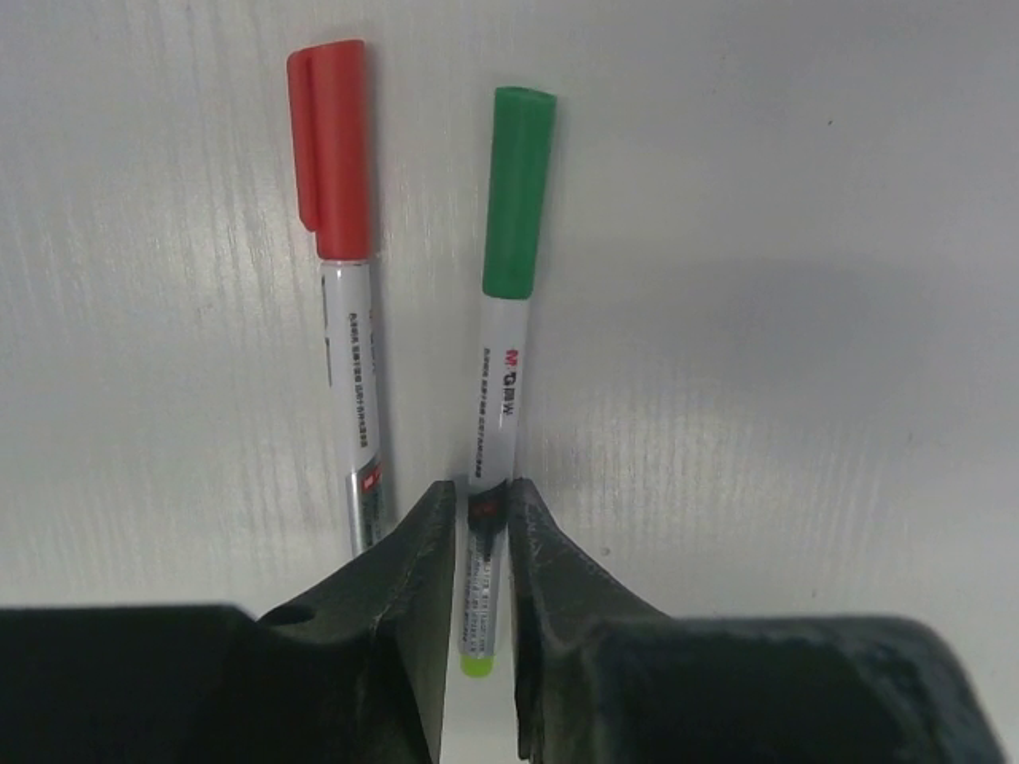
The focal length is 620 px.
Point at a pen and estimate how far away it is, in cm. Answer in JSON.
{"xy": [526, 112], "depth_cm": 12.0}
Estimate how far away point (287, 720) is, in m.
0.04
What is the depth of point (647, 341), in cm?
14.4
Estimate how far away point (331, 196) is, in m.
0.12
